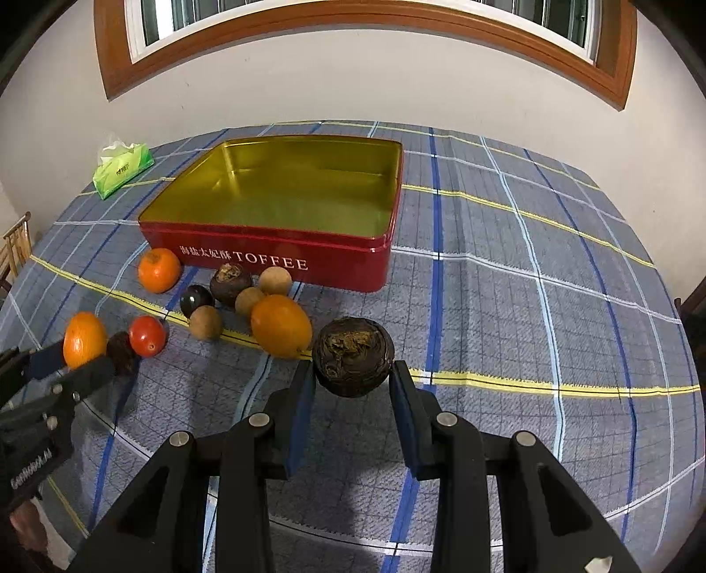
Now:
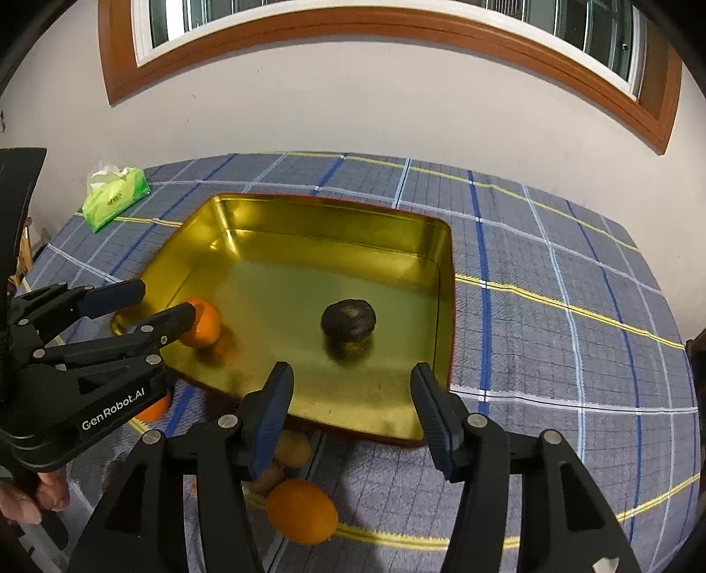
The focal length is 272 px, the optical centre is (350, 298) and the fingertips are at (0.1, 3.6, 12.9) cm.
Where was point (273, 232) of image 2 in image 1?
[268, 168]
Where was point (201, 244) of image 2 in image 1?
[209, 180]
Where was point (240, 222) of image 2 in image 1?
[243, 163]
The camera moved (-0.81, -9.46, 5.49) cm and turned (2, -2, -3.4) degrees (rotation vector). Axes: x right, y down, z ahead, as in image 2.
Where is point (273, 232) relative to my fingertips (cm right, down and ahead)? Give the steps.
Match in image 1: (268, 168)
Lens distortion: too large to triangulate
Depth ≈ 27.0 cm
Right of the camera ≈ -8.0 cm
Down from the camera ≈ -7.0 cm
From the fingertips = (right, down, depth) - fingertips = (-8.0, -7.0, 27.0) - (0.1, 3.6, 12.9) = (-8.1, -10.6, 14.1) cm
Between the fingers? no
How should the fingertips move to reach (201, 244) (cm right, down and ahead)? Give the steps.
Match in image 1: (209, 180)
Lens distortion: too large to triangulate
Depth ≈ 24.5 cm
Right of the camera ≈ -15.2 cm
Down from the camera ≈ -5.6 cm
From the fingertips = (right, down, depth) - fingertips = (-15.2, -5.6, 24.5) - (0.1, 3.6, 12.9) = (-15.3, -9.2, 11.6) cm
Between the fingers? no
